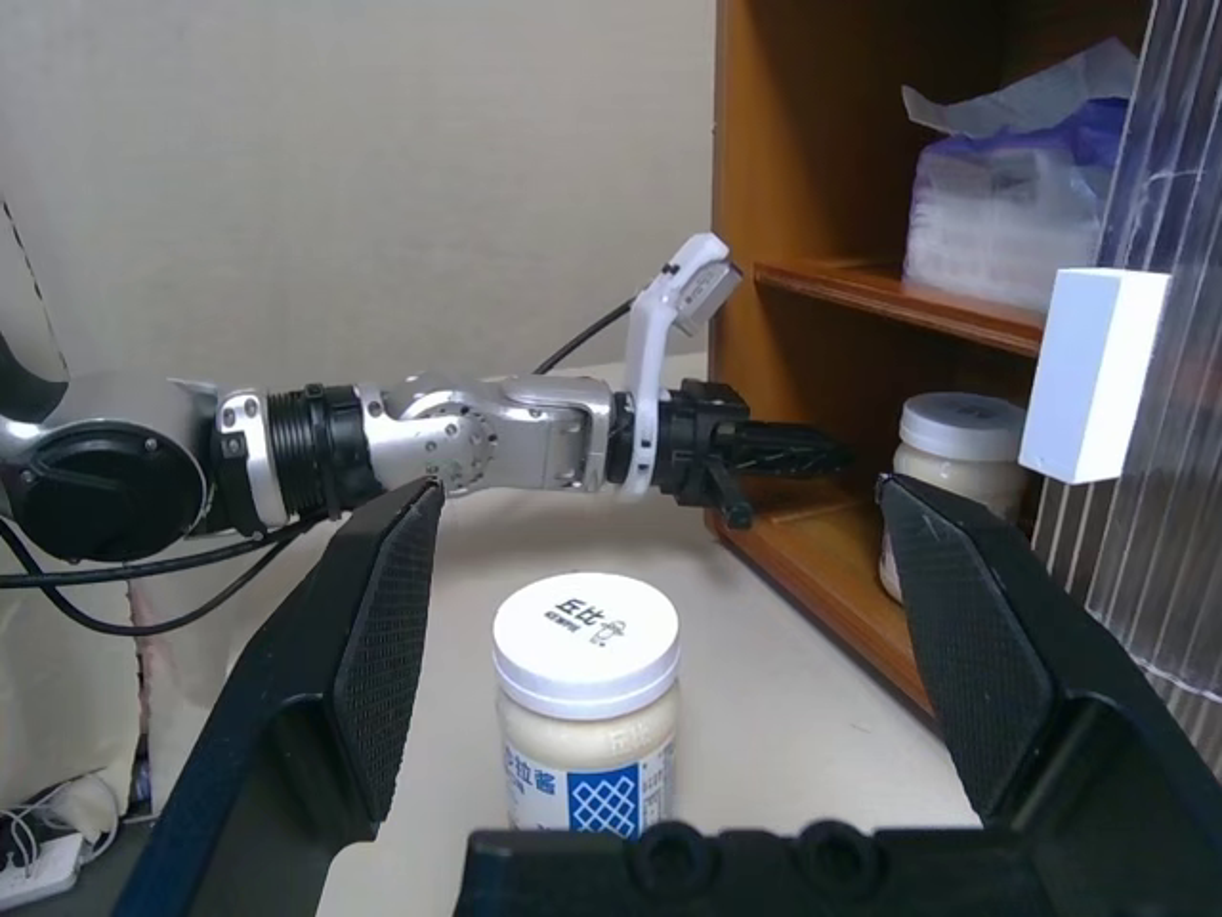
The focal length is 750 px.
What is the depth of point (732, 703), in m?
0.33
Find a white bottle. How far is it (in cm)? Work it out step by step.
Location: (587, 640)
Edge pixels: (499, 705), (678, 705)
Size in pixels = 678 − 499 = 179 px
True size ≈ 5.4 cm
Depth = focal length × true size / size in pixels = 750 × 5.4 / 179 = 22.6 cm
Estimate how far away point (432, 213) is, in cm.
95.2
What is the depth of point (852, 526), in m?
0.42
